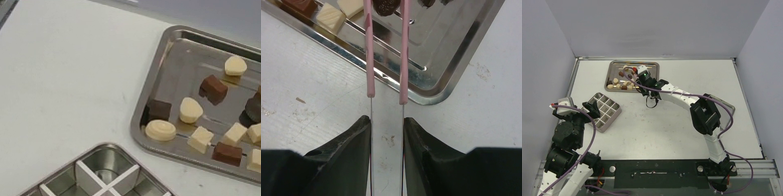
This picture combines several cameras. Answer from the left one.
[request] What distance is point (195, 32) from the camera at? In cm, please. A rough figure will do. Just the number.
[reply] 70
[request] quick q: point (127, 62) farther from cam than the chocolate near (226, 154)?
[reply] yes
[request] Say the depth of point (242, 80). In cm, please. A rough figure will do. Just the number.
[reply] 65
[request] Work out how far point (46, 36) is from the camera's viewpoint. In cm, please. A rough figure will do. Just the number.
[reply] 66
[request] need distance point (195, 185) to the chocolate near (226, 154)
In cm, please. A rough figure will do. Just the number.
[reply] 6
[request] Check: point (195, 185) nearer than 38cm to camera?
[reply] no
